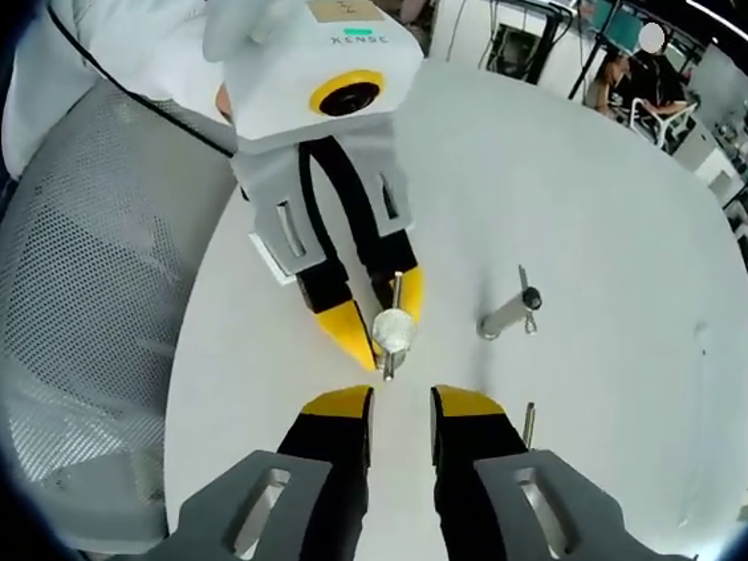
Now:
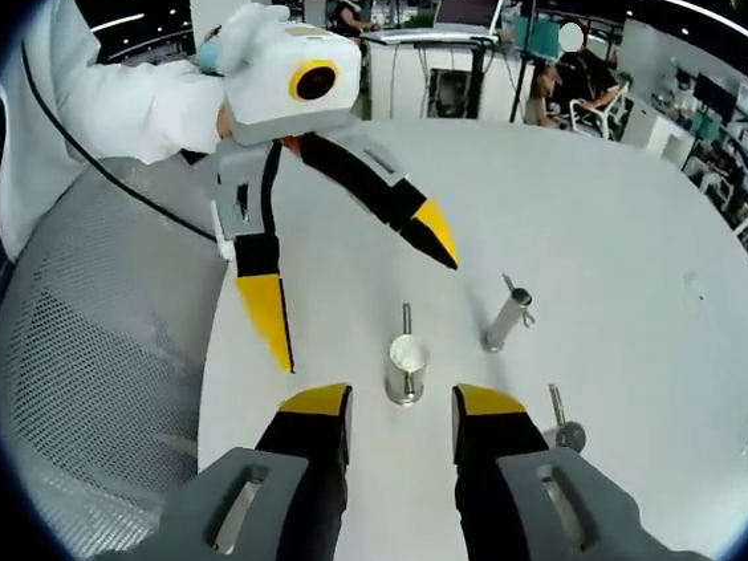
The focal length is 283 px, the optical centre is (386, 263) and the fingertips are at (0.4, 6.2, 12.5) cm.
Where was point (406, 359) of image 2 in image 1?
[391, 336]
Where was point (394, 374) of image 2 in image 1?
[375, 345]
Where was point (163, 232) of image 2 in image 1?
[174, 142]
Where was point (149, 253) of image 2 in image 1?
[156, 162]
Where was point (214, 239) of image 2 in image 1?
[227, 154]
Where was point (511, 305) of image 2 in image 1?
[518, 304]
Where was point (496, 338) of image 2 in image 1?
[494, 326]
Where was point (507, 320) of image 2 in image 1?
[510, 314]
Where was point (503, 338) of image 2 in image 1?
[501, 329]
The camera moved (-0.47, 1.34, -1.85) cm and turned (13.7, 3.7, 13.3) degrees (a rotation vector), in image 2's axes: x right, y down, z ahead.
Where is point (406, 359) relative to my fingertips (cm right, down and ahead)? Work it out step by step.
Match in image 1: (391, 336)
Lens distortion: small
With the camera's turn undone = (391, 336) rotated by (-13.7, -3.7, -13.3) degrees = (399, 412)
Parallax in y = 412 − 359 = 53 px
Pixels from centre = 412 − 263 = 149 px
Depth = (focal length × move down − pixels from centre × move ahead) / parallax = (283 × 1.34 − 149 × (-1.85)) / 53 = (379.22 − (-275.65)) / 53 = 654.87 / 53 = 12.4 cm
Right of the camera ≈ 0.9 cm
Down from the camera ≈ 4.4 cm
Offset = (right, down, depth) − fingertips = (0.9, 4.4, 12.4) − (0.4, 6.2, 12.5) = (0.5, -1.8, -0.1) cm
Would closing now pinch that exact spot? maybe
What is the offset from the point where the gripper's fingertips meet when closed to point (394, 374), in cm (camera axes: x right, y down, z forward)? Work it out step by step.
Match in image 1: (375, 345)
Lens distortion: small
With the camera's turn undone = (375, 345) rotated by (-13.7, -3.7, -13.3) degrees = (384, 428)
Parallax in y = 428 − 374 = 54 px
Pixels from centre = 428 − 263 = 165 px
Depth = (focal length × move down − pixels from centre × move ahead) / parallax = (283 × 1.34 − 165 × (-1.85)) / 54 = (379.22 − (-305.25)) / 54 = 684.47 / 54 = 12.7 cm
Right of the camera ≈ 0.4 cm
Down from the camera ≈ 5.3 cm
Offset = (right, down, depth) − fingertips = (0.4, 5.3, 12.7) − (0.4, 6.2, 12.5) = (0.0, -0.9, 0.2) cm
Would closing now pinch that exact spot? yes
